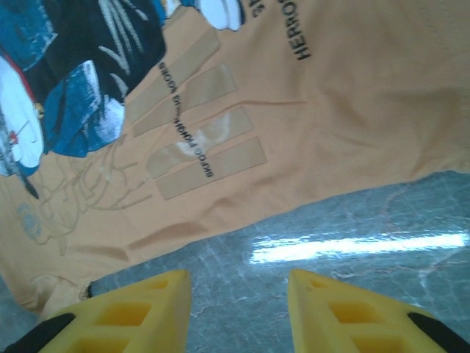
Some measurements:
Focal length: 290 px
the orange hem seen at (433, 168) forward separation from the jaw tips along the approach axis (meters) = 0.059
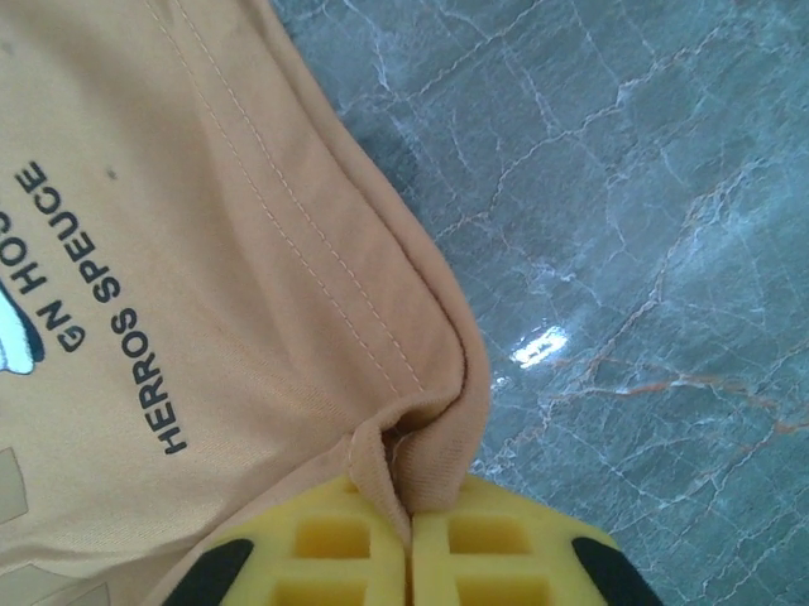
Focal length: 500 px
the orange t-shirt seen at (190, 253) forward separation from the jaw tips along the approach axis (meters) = 0.047
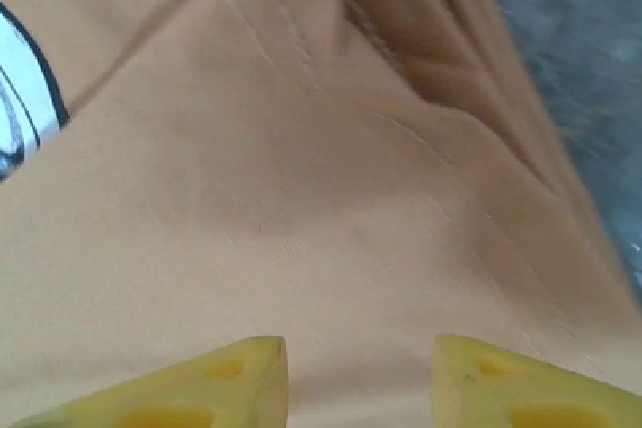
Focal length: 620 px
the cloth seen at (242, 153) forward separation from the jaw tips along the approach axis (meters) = 0.036
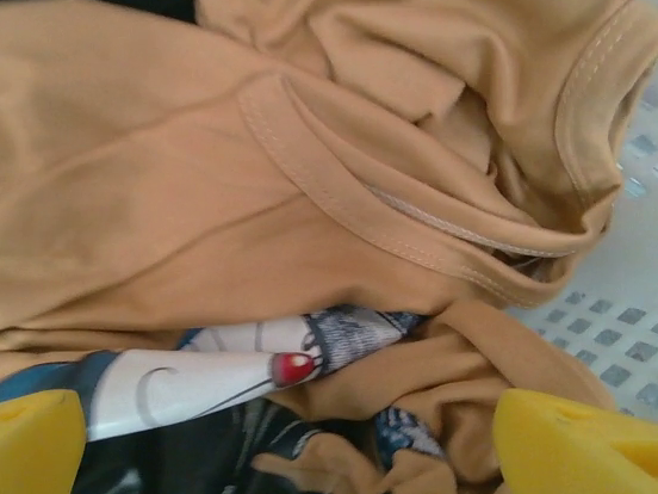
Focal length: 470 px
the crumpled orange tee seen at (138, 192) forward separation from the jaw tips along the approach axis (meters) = 0.066
